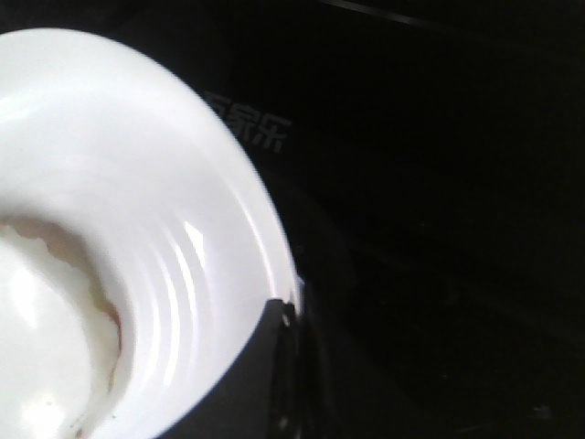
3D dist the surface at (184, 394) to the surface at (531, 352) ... 11.8 cm
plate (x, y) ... (164, 183)
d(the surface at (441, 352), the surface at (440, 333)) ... 0.7 cm
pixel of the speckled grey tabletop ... Can't see any speckled grey tabletop
